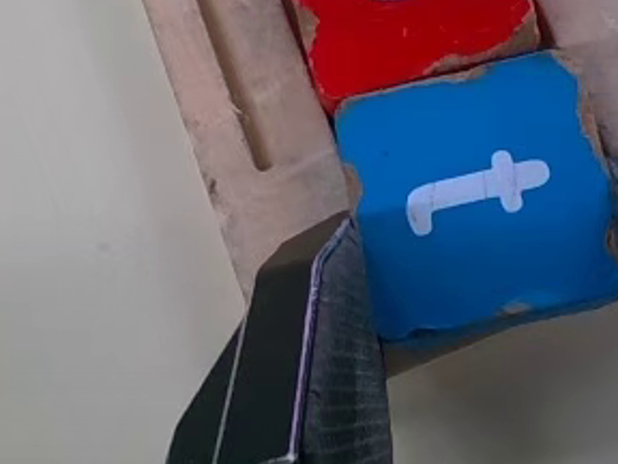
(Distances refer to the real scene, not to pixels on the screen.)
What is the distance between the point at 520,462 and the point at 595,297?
24mm

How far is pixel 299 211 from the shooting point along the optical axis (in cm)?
11.1

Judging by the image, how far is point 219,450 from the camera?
6.7 centimetres

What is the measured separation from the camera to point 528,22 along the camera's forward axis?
0.349 ft

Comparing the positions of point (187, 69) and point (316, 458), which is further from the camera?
point (187, 69)

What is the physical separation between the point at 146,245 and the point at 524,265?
50mm

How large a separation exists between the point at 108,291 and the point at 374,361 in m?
0.041

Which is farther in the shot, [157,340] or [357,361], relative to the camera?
[157,340]

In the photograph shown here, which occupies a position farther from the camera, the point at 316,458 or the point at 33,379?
the point at 33,379

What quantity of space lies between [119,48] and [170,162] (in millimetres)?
18

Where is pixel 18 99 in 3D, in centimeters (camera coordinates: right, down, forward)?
(-4.0, -1.8, 12.1)

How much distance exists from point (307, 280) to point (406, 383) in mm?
33

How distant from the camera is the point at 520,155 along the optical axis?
92 millimetres

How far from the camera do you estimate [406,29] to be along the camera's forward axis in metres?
0.107

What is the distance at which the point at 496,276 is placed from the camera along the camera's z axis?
9.2 centimetres

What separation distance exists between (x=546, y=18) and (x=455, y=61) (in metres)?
0.018

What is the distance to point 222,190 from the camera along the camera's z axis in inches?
4.46

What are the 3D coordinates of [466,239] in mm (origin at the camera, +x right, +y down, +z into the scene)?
(17, 1, 92)

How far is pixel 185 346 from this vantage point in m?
0.112

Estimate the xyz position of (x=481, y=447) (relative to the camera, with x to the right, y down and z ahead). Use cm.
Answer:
(2.1, 2.6, 10.3)

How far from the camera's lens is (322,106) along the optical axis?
0.112 m
